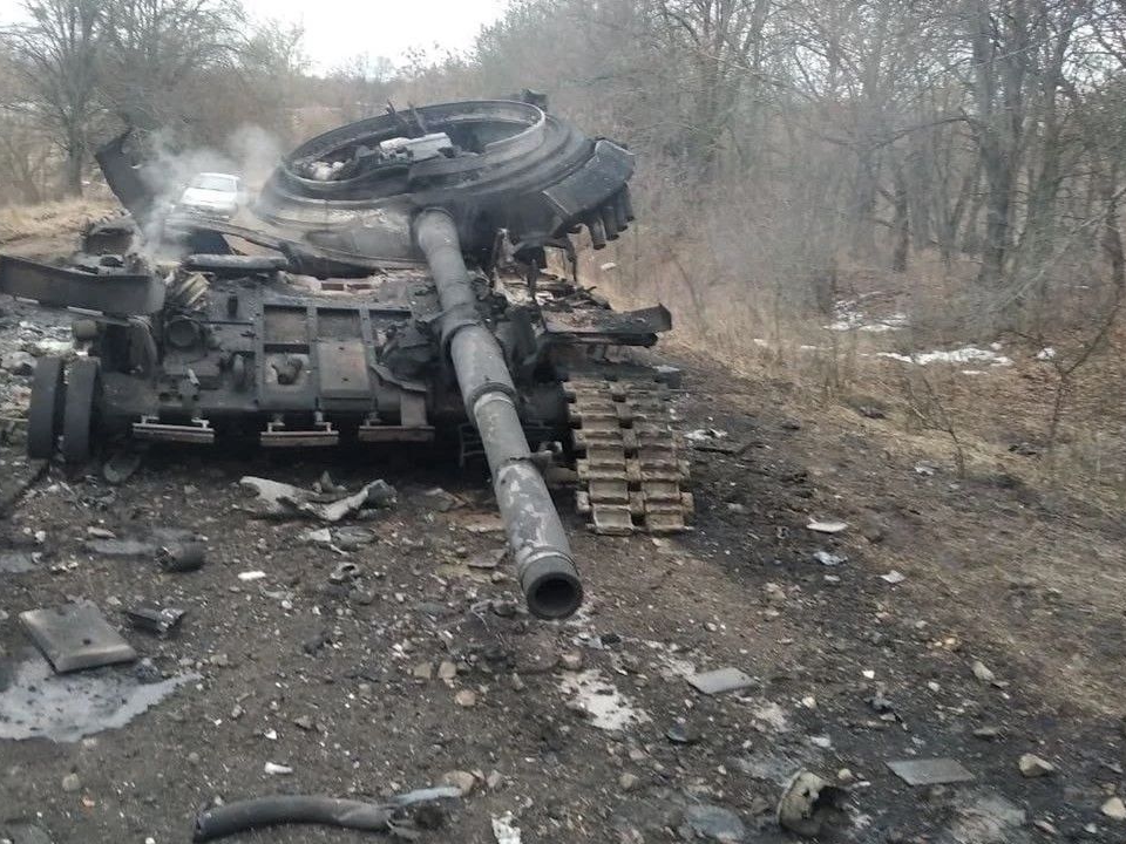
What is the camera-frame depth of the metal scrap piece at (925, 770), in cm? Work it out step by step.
Opposite edges: (887, 762), (974, 777)
Physical span across the line of sight: about 30.0 cm
Span in the image = sqrt((974 - 887)^2 + (777 - 762)^2) = 88 px
Focal length: about 1250 px
Depth = focal length * physical span / span in the image = 1250 * 30.0 / 88 = 426.1 cm
